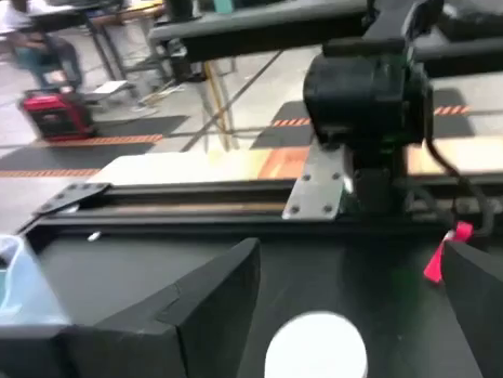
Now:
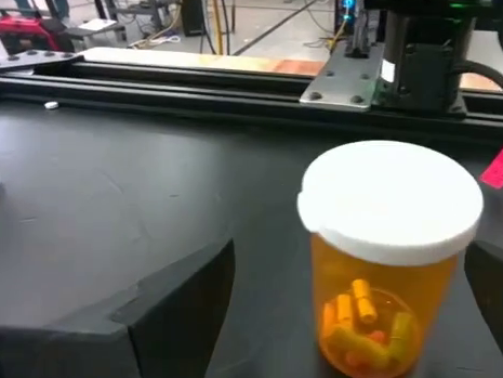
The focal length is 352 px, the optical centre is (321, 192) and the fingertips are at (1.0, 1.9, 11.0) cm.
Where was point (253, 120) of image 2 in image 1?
[249, 232]
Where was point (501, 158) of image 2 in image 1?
[436, 258]
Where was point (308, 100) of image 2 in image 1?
[289, 214]
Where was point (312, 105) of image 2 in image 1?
[292, 220]
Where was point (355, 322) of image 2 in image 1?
out of view
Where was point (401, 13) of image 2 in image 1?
[348, 145]
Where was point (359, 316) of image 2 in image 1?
out of view
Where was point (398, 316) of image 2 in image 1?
out of view
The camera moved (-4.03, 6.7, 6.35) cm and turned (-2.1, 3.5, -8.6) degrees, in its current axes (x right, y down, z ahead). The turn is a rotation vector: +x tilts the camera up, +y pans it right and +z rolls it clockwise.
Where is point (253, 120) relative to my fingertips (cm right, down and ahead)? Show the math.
Same point in image 1: (249, 232)
Lens distortion: small
Without the rotation = (249, 232) rotated by (2.1, -3.5, 8.6) degrees = (222, 207)
Disparity in y = 207 - 120 = 87 px
Pixels from centre = 207 - 192 = 15 px
Depth = (focal length * move down - pixels from centre * move ahead) / disparity = (352 * 6.7 - 15 * 6.35) / 87 = (2358.4 - 95.25) / 87 = 2263.15 / 87 = 26.0 cm
Right of the camera = (x - centre x) * depth / focal length = (253 - 321) * 26.0 / 352 = -5.0 cm
Down from the camera = (y - centre y) * depth / focal length = (120 - 192) * 26.0 / 352 = -5.3 cm
Offset = (right, down, depth) - fingertips = (-5.0, -5.3, 26.0) - (1.0, 1.9, 11.0) = (-6.0, -7.2, 15.0) cm
Between the fingers? no
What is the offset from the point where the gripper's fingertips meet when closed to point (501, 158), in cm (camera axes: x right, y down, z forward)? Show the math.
Same point in image 1: (436, 258)
Lens distortion: small
Without the rotation = (436, 258) rotated by (2.1, -3.5, 8.6) degrees = (402, 258)
Disparity in y = 258 - 158 = 100 px
Pixels from centre = 258 - 192 = 66 px
Depth = (focal length * move down - pixels from centre * move ahead) / disparity = (352 * 6.7 - 66 * 6.35) / 100 = (2358.4 - 419.1) / 100 = 1939.3 / 100 = 19.4 cm
Right of the camera = (x - centre x) * depth / focal length = (501 - 321) * 19.4 / 352 = 9.9 cm
Down from the camera = (y - centre y) * depth / focal length = (158 - 192) * 19.4 / 352 = -1.9 cm
Offset = (right, down, depth) - fingertips = (9.9, -1.9, 19.4) - (1.0, 1.9, 11.0) = (8.9, -3.8, 8.4) cm
Between the fingers? no
